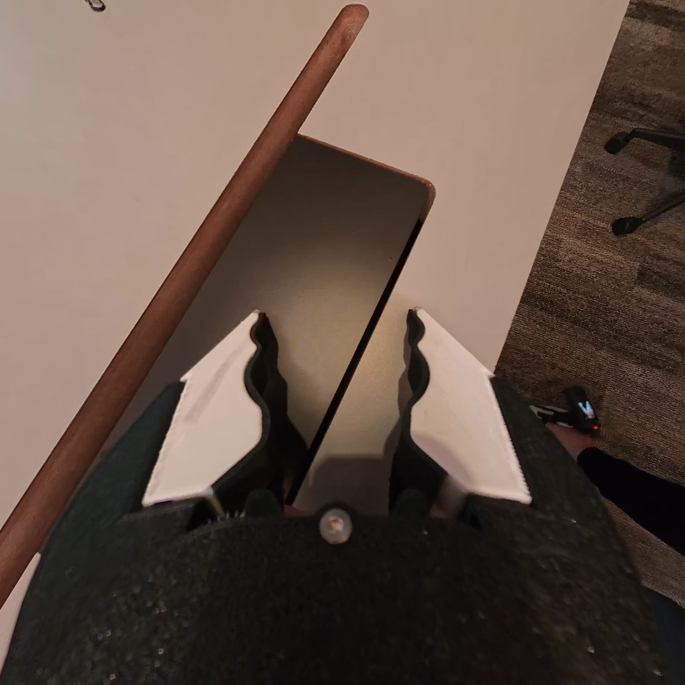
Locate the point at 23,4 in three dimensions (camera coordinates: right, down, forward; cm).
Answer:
(-24.1, -25.6, 21.7)

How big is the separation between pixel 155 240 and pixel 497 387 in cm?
19.1

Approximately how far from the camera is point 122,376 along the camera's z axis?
0.150 meters

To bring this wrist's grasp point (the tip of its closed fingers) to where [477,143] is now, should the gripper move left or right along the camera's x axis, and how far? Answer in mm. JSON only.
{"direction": "right", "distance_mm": 84}

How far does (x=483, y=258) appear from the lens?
16.2 cm

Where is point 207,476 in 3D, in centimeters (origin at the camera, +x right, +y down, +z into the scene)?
(-3.0, 2.9, 6.3)

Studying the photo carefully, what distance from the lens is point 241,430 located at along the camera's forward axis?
0.242 ft

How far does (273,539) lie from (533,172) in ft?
0.734

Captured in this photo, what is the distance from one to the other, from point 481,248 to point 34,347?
0.824 feet

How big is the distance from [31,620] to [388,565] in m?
0.055

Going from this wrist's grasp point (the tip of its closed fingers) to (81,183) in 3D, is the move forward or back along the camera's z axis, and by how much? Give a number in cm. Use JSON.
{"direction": "forward", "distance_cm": 2.7}

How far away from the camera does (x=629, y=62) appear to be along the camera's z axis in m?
1.293

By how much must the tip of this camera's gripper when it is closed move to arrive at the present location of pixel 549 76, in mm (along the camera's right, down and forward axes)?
(136, -159, 37)

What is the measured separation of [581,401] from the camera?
0.816m

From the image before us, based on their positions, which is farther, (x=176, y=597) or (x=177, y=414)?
(x=177, y=414)

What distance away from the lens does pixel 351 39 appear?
0.204 meters

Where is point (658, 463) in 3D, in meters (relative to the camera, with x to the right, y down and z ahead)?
(1.009, 0.387, 0.919)

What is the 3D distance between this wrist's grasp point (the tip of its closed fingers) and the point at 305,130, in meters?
0.128

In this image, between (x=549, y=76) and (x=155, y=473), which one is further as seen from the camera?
(x=549, y=76)

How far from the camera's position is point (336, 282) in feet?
0.528

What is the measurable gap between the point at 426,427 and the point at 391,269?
0.108 meters

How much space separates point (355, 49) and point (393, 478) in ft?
0.903

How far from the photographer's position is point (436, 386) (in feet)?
0.288

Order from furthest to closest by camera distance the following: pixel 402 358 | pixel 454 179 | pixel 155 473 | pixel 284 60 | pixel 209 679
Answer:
pixel 284 60, pixel 454 179, pixel 402 358, pixel 155 473, pixel 209 679

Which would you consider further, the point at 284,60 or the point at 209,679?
the point at 284,60

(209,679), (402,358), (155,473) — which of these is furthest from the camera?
(402,358)

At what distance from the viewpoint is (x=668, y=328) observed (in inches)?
40.04
